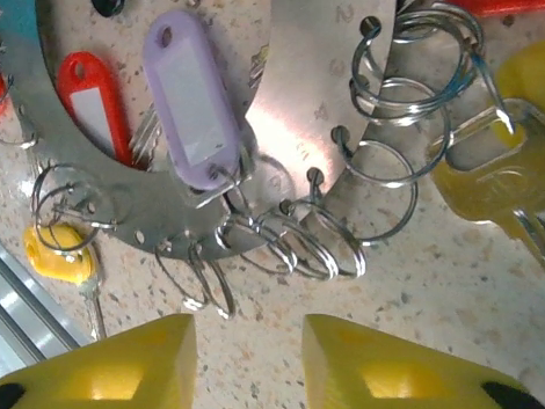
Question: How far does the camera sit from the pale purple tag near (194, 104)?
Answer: 4.6 in

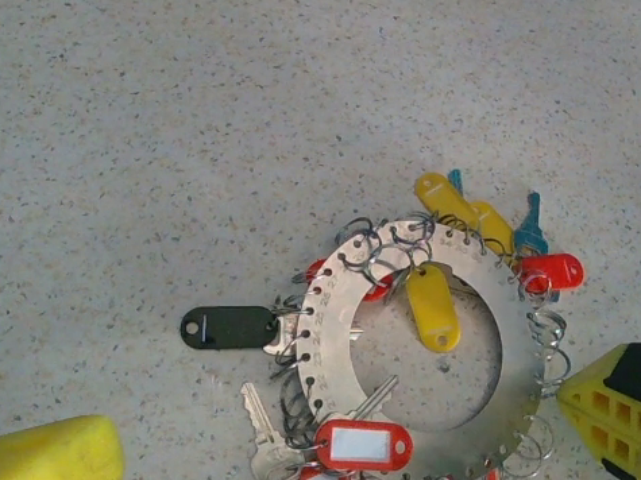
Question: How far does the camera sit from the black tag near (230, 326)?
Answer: 10.6 in

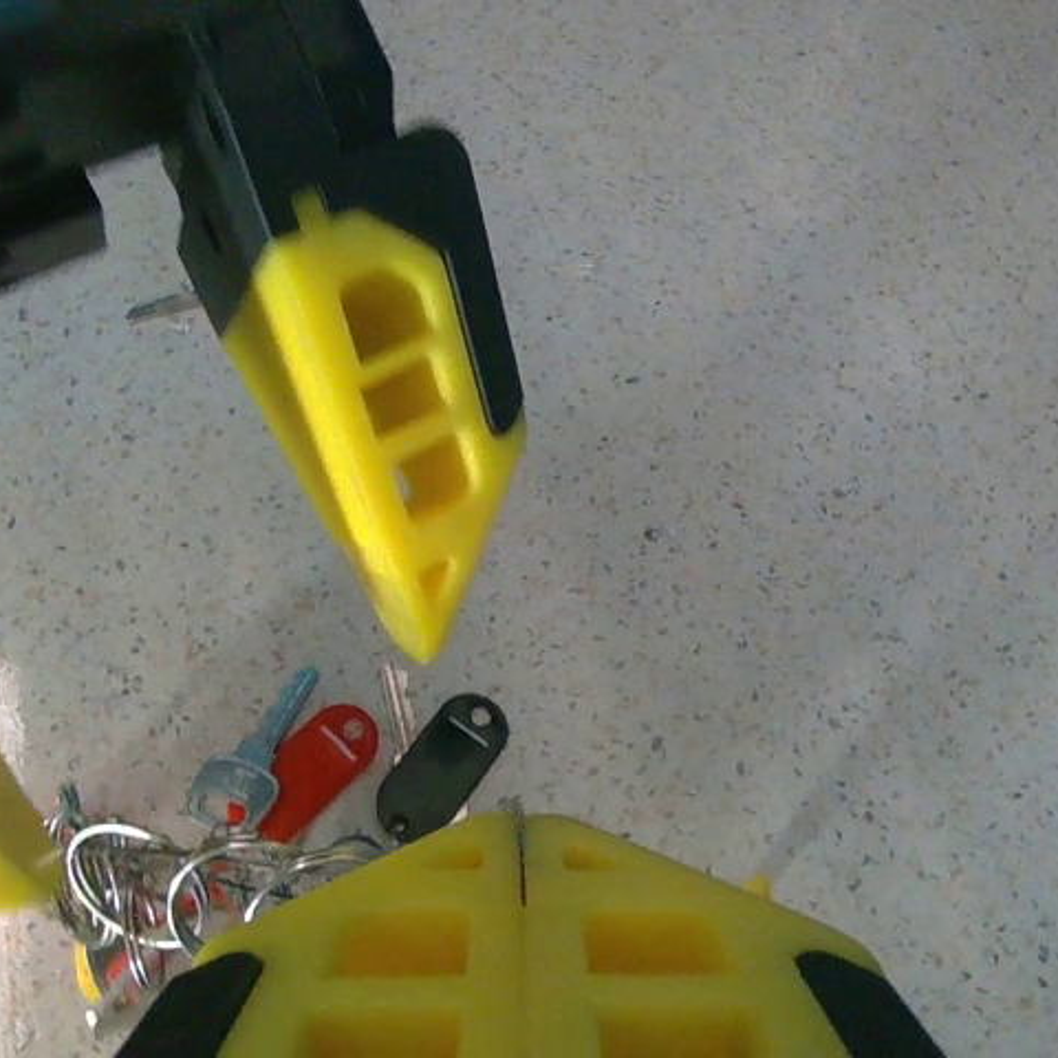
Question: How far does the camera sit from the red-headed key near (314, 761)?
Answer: 9.7 in

